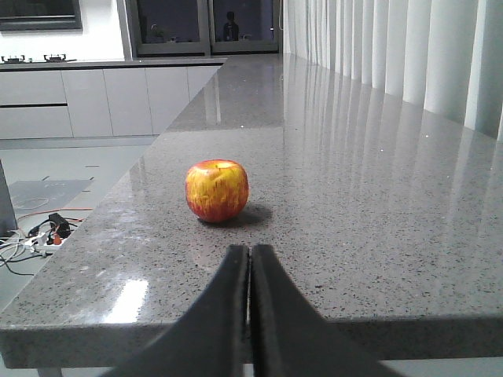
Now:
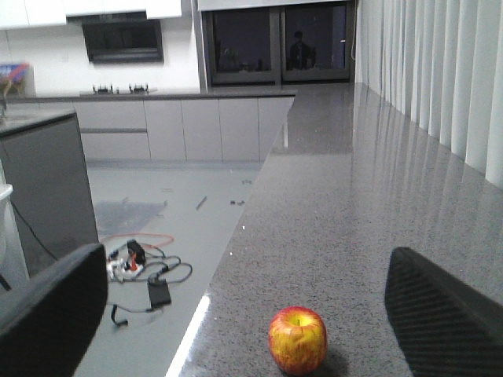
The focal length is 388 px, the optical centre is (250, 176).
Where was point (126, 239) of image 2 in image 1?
[48, 215]
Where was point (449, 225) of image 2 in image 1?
[371, 128]
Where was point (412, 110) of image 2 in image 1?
[336, 60]
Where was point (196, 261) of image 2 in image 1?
hidden
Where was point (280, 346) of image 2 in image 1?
[197, 188]
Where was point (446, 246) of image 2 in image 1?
[368, 139]
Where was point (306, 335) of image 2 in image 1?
[224, 173]
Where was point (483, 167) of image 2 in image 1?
[401, 93]
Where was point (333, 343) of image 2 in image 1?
[257, 202]
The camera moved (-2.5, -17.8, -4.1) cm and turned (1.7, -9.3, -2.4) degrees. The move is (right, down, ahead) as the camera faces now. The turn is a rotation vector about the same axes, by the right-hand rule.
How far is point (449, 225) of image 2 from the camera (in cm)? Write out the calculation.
Same point in image 1: (371, 128)
Lens distortion: small
Corrected for the turn = (371, 128) rotated by (-1.7, 9.3, 2.4) degrees = (446, 144)
Parallax in y = 144 − 225 = -81 px
Pixels from centre = 144 − 176 = -32 px
Depth = (focal length × move down − pixels from centre × move ahead) / parallax = (388 × (-17.8) − (-32) × (-4.1)) / (-81) = (-6906.4 − 131.2) / (-81) = -7037.6 / (-81) = 86.9 cm
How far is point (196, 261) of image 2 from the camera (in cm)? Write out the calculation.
Same point in image 1: hidden, so can't triangulate
Estimated depth ≈ 241.6 cm
